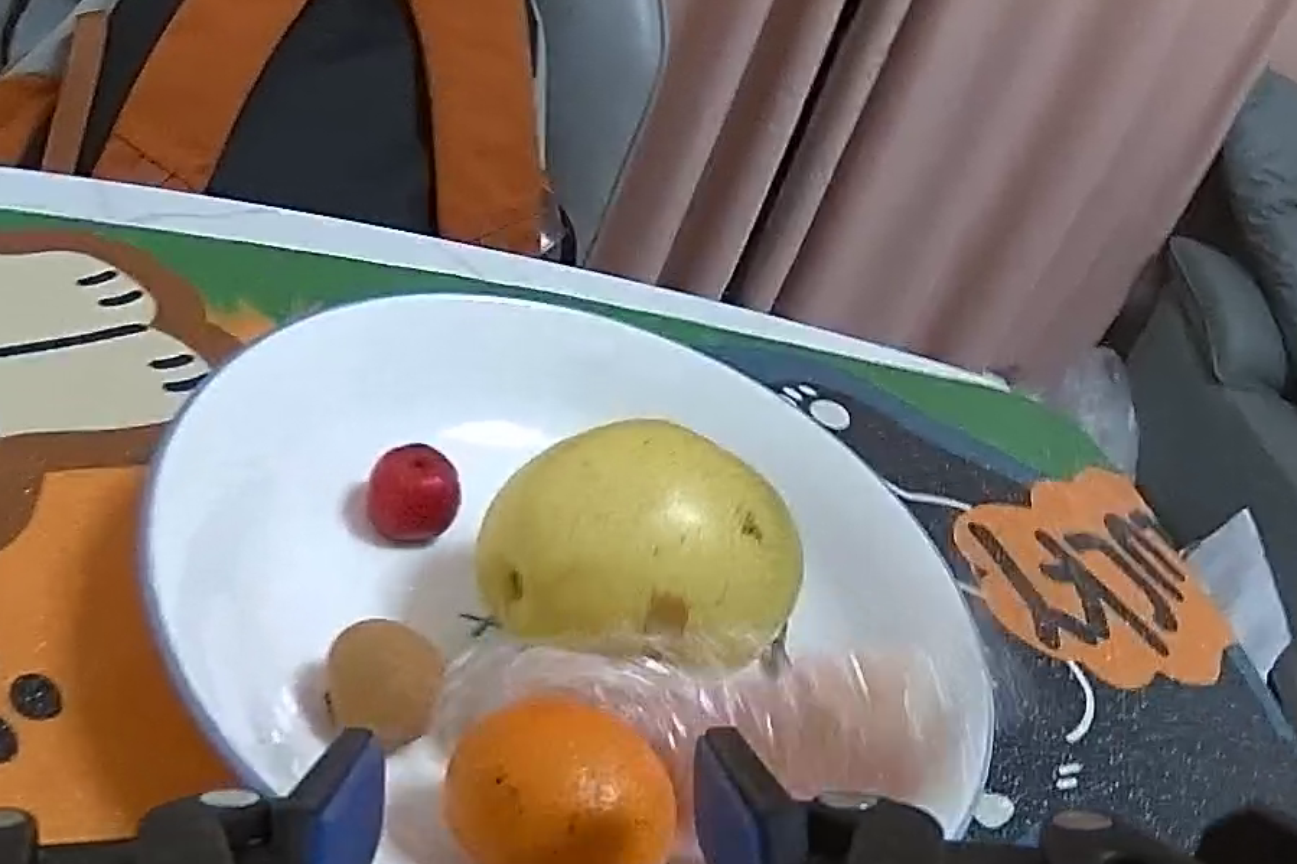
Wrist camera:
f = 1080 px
gripper opening for the yellow pear at (638, 528) = 0.07 meters.
deeper object, the small red fruit vs the yellow pear at (638, 528) = The small red fruit.
width (the small red fruit) = 0.02 meters.
depth reading for the white plate = 0.24 meters.
